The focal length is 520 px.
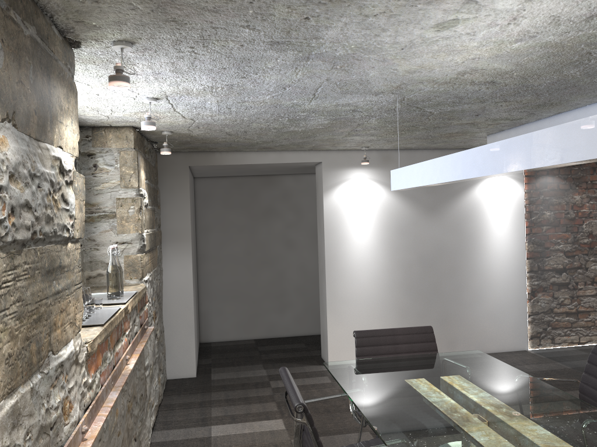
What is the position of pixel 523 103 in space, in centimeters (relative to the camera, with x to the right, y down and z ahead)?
(138, -73, 317)

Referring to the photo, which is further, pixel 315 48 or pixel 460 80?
pixel 460 80

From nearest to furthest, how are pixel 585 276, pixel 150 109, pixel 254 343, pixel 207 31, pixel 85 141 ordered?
pixel 207 31
pixel 150 109
pixel 85 141
pixel 585 276
pixel 254 343

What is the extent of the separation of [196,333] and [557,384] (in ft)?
11.4

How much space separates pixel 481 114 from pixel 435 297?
237 cm

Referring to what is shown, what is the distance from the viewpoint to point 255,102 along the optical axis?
2.90m

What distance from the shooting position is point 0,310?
1161mm

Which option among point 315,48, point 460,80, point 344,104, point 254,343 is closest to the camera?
point 315,48

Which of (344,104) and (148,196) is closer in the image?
(344,104)

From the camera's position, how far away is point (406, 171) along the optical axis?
261 cm

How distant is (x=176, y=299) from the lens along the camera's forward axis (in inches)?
192

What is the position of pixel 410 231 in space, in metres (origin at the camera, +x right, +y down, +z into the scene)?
(1.14, 0.08, 5.27)

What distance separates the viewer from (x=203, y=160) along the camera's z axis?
194 inches

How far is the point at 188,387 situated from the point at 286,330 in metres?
2.02

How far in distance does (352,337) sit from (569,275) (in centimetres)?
212

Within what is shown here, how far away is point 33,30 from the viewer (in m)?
1.45

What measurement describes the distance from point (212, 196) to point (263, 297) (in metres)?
1.39

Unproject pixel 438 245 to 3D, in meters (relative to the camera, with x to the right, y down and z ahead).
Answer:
(1.44, 0.23, 5.32)

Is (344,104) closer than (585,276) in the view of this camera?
Yes

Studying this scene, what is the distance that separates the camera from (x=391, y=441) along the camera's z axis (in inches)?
70.8

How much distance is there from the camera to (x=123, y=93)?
103 inches

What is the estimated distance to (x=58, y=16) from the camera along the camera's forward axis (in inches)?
63.2

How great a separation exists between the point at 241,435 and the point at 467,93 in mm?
2654
